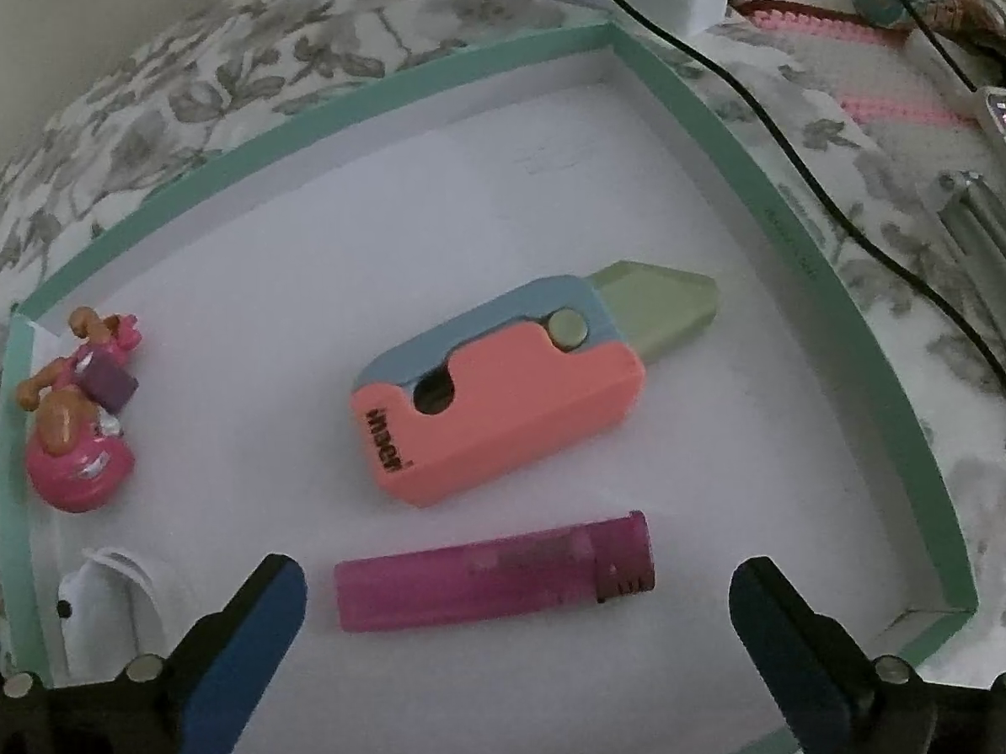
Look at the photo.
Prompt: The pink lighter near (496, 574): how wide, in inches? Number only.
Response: 0.8

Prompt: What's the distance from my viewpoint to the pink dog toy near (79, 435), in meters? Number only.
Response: 0.127

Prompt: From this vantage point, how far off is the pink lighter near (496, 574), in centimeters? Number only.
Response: 12.2

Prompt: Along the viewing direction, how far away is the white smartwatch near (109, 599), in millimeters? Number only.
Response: 130

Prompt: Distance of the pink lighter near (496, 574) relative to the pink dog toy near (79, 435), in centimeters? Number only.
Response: 14.2

